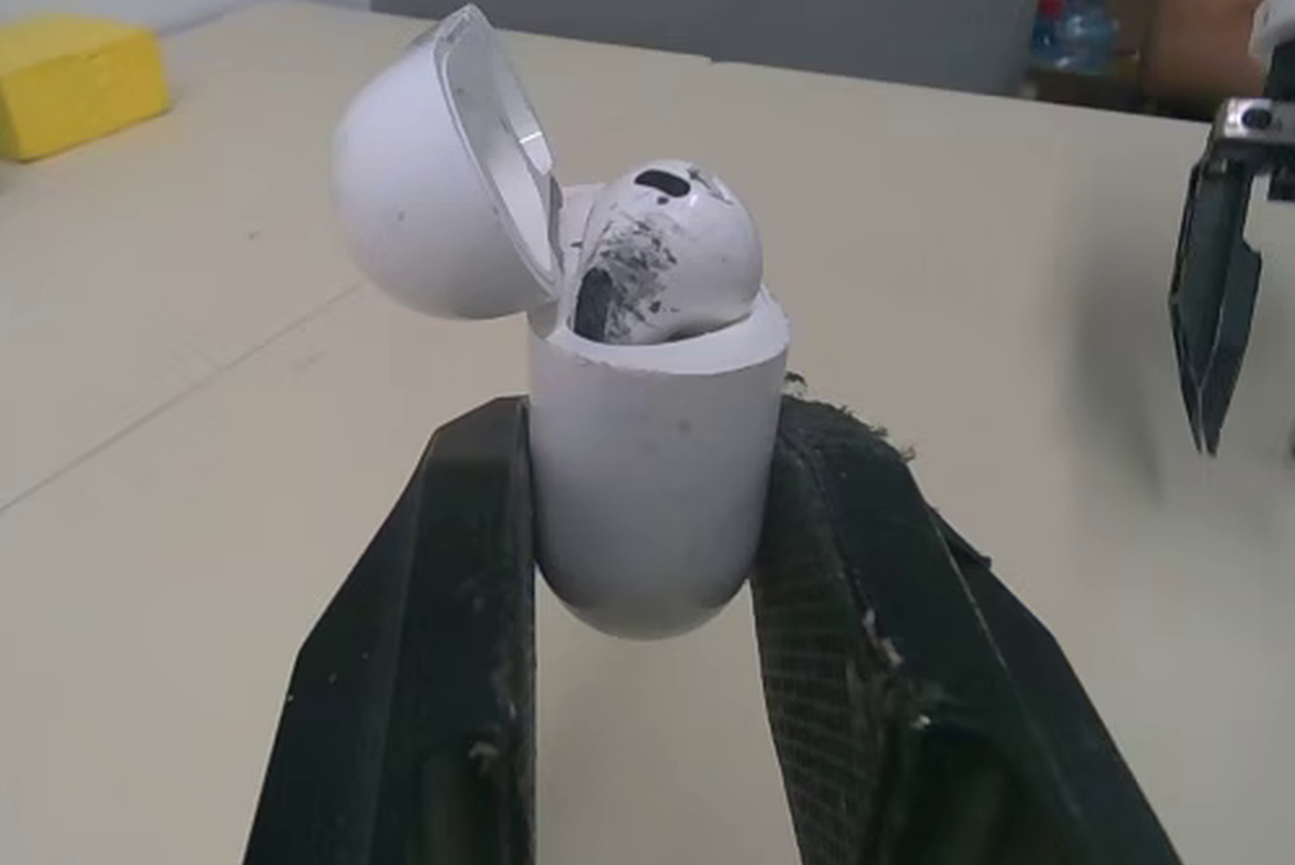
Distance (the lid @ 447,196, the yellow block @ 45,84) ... 21.5 inches.
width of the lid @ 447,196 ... 0.7 inches.
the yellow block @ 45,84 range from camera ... 20.9 inches.
